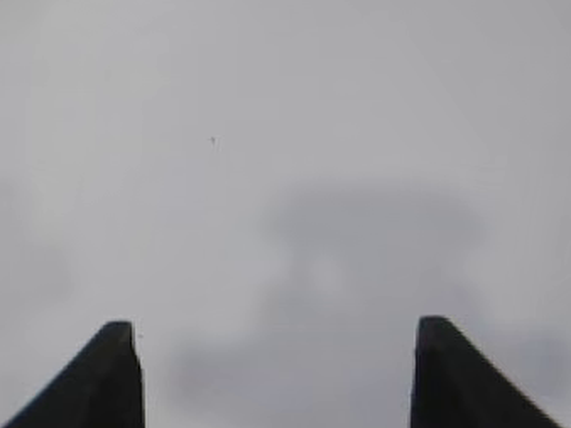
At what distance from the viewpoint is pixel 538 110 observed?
18.85 inches

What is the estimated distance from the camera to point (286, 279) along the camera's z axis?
0.395 m

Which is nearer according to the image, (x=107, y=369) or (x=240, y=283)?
(x=107, y=369)

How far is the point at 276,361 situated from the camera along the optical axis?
1.218 feet

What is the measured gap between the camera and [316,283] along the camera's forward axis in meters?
0.396

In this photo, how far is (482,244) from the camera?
0.422m

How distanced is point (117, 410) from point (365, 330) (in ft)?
0.957

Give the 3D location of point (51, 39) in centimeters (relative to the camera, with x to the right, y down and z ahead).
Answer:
(-12.8, -9.6, 45.5)

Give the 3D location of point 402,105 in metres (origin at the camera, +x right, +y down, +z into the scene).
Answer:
(0.066, -0.061, 0.466)

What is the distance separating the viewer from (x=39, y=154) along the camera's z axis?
413mm

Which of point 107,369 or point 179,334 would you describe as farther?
point 179,334

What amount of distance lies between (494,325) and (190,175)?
0.166m

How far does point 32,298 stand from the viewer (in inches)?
14.60

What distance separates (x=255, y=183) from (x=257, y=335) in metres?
0.084

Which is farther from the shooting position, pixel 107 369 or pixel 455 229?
pixel 455 229

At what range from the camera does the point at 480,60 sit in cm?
49.5

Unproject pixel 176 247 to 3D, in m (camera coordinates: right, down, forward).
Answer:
(-0.052, 0.016, 0.395)

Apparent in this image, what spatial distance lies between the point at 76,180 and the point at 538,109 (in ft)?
0.861

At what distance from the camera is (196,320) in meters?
0.376

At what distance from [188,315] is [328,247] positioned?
78 mm

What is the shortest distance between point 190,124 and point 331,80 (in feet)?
0.288
